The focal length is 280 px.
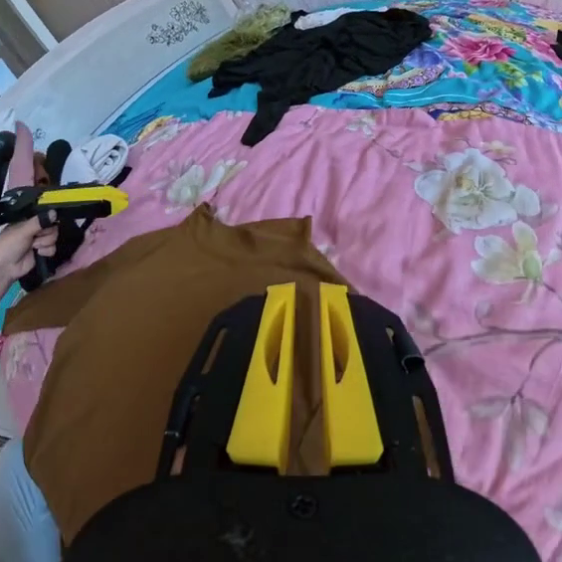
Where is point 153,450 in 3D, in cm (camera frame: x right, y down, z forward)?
(-14.0, 18.0, 25.2)

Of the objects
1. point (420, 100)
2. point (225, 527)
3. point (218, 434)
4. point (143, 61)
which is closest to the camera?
point (225, 527)

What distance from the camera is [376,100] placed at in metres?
0.406

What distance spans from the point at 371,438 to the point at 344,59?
27.34 inches

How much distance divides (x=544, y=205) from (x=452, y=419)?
0.774 ft

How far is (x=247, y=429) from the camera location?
0.064 meters

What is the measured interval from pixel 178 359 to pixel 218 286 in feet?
0.313

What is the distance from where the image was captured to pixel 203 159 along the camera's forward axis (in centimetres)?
48.2

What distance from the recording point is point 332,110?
1.387 ft

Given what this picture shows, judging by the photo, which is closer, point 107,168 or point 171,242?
point 171,242

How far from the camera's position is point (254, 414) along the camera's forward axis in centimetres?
6.7

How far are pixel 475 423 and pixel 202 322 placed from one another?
286 millimetres

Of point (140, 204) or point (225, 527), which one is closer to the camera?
point (225, 527)

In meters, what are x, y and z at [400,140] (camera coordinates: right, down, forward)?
(0.156, -0.188, 0.322)

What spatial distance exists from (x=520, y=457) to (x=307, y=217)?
0.312m

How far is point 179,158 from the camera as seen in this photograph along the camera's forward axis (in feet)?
1.707

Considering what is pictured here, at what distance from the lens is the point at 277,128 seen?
43.3 centimetres

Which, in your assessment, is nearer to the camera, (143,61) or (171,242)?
(171,242)

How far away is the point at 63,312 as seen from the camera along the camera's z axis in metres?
0.448

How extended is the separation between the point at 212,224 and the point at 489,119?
1.405 feet

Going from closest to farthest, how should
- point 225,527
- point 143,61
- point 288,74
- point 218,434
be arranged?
1. point 225,527
2. point 218,434
3. point 288,74
4. point 143,61

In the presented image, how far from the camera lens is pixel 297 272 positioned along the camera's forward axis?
28.8 cm

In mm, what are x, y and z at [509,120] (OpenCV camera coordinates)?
(322, -233, 273)
